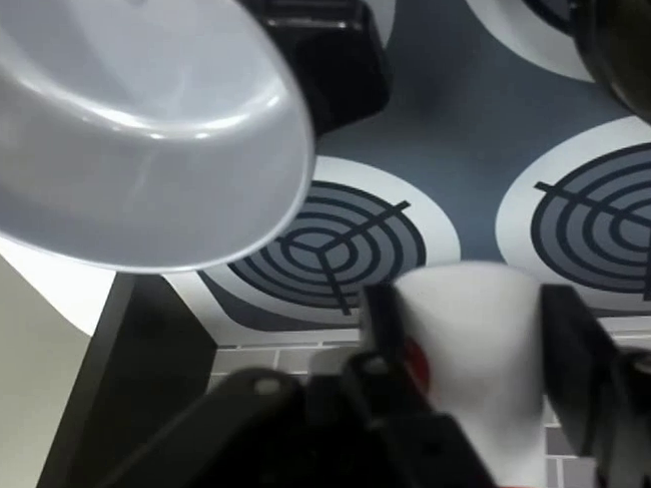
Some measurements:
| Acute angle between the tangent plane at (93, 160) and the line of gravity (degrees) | 16 |
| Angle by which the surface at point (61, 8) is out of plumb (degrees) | 86 |
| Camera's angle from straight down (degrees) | 52 |
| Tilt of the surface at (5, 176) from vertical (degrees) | 13 |
